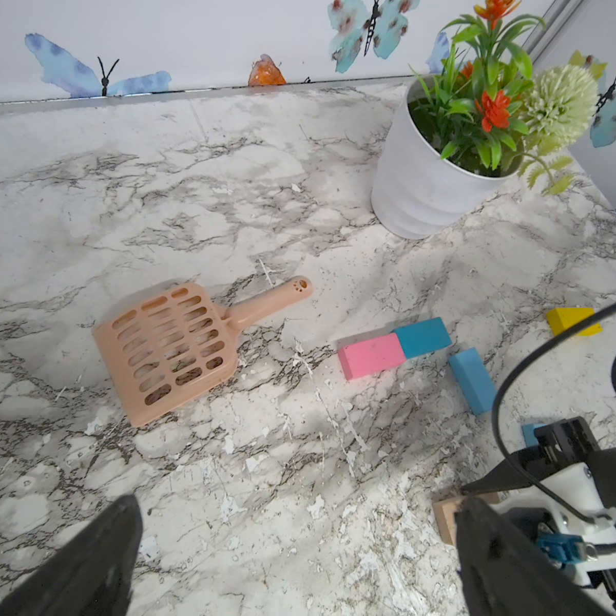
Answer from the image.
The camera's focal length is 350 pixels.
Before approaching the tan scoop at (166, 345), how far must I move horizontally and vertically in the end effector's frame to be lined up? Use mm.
The sideways and vertical offset from the gripper's axis to the tan scoop at (166, 345) is 103 mm to the left and 57 mm down.
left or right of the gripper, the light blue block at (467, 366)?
I'm going with right.
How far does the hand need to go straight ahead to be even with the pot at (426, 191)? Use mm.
The pot at (426, 191) is 284 mm ahead.
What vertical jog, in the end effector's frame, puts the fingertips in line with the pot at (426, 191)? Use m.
The up/down move of the end effector in its own frame that lines it up with the pot at (426, 191) is 0.037 m up.
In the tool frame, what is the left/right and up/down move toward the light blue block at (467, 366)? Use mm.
You'd move 173 mm to the right and 114 mm down.
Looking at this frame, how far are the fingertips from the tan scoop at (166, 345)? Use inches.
approx 8.2 in
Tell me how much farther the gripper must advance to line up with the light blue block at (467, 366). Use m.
0.226 m along the approach axis.
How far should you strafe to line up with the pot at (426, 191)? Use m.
0.126 m to the right.
